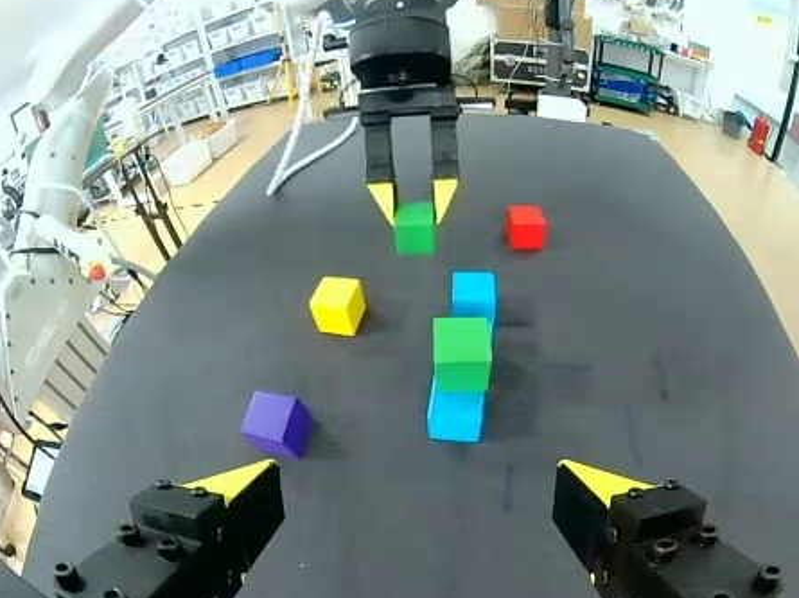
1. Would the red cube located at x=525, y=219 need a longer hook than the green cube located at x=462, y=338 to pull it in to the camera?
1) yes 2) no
1
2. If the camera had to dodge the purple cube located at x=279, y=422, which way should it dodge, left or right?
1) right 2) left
1
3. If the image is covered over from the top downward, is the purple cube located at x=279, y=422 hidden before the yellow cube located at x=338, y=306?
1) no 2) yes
1
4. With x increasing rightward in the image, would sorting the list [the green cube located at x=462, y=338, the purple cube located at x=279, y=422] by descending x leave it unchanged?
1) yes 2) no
1
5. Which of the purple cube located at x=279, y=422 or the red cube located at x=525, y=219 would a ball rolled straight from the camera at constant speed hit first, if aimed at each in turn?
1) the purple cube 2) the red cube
1
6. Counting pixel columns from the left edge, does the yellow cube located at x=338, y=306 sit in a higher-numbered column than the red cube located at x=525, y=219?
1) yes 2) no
2
